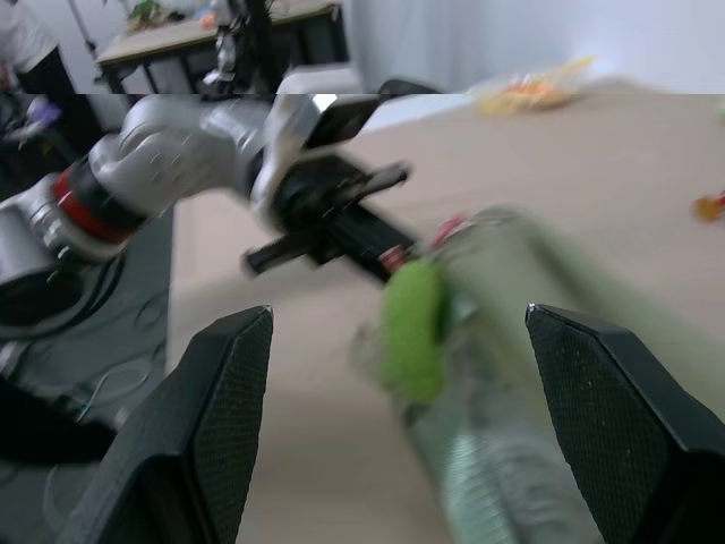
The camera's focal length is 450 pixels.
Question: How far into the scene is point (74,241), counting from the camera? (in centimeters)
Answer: The depth is 28.3 cm.

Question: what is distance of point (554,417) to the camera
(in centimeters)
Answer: About 9.4 cm from the camera.

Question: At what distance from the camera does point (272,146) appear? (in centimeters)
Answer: It's 23.7 cm away.

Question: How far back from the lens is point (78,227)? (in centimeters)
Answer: Its depth is about 28.2 cm.

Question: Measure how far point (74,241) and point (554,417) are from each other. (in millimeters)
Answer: Roughly 297 mm.

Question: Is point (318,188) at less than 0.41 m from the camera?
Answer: Yep.

